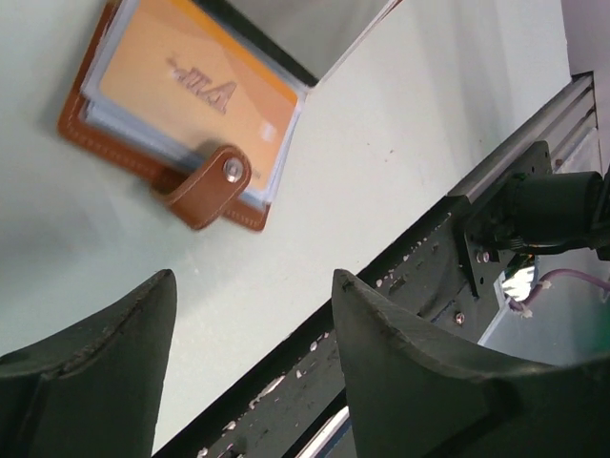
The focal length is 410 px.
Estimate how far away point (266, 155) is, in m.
0.195
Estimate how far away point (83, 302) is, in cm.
15.7
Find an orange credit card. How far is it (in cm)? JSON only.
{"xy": [183, 76], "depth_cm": 16.6}
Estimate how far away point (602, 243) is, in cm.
30.5
